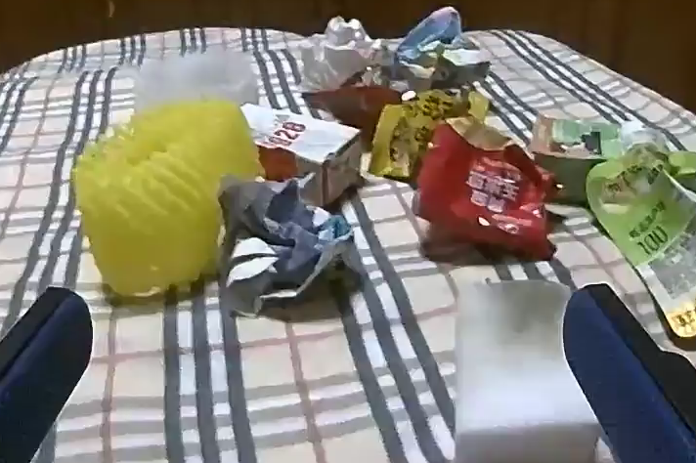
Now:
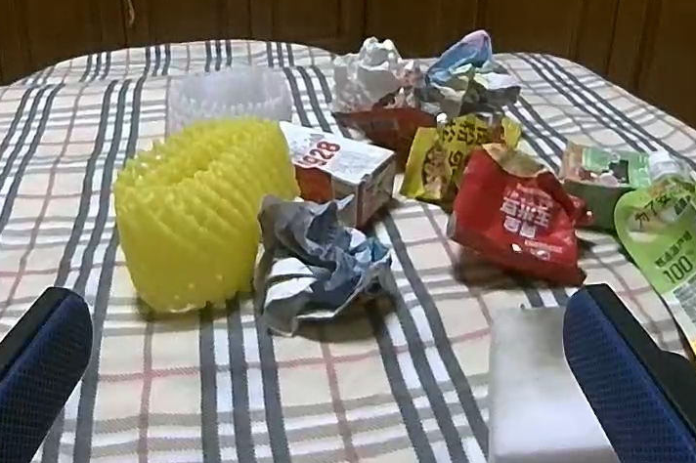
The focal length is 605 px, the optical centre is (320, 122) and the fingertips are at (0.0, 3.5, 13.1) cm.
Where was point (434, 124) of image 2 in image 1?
[400, 101]
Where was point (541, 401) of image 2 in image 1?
[509, 379]
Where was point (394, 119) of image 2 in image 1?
[361, 98]
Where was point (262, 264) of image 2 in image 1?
[224, 244]
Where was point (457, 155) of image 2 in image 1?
[423, 130]
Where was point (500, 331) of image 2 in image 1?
[467, 307]
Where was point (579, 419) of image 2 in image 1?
[548, 397]
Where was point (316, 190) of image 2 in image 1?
[281, 170]
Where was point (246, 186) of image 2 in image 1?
[205, 167]
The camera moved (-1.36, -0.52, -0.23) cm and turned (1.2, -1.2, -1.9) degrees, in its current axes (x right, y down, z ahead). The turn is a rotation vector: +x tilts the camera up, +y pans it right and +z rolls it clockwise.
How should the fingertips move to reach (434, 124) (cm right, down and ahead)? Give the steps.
Match in image 1: (400, 101)
Lens distortion: small
Corrected for the turn = (400, 101) rotated by (-1.2, 1.2, 1.9) degrees = (413, 117)
Disparity in x = 413 - 434 = -21 px
Pixels from centre = 413 - 320 = 93 px
Depth = (focal length × move right - pixels from centre × move ahead) / disparity = (605 × (-1.36) - 93 × (-0.23)) / (-21) = (-822.8 - (-21.39)) / (-21) = -801.41 / (-21) = 38.2 cm
Right of the camera = (x - centre x) × depth / focal length = (434 - 320) × 38.2 / 605 = 7.2 cm
Down from the camera = (y - centre y) × depth / focal length = (124 - 122) × 38.2 / 605 = 0.1 cm
Offset = (right, down, depth) - fingertips = (7.2, 0.1, 38.2) - (0.0, 3.5, 13.1) = (7.2, -3.4, 25.1) cm
Between the fingers? no
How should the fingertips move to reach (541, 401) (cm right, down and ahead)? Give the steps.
Match in image 1: (509, 379)
Lens distortion: too large to triangulate
Estimated depth ≈ 18.6 cm
Right of the camera ≈ 7.8 cm
Down from the camera ≈ 9.8 cm
Offset = (right, down, depth) - fingertips = (7.8, 9.8, 18.6) - (0.0, 3.5, 13.1) = (7.8, 6.3, 5.5) cm
Between the fingers? no
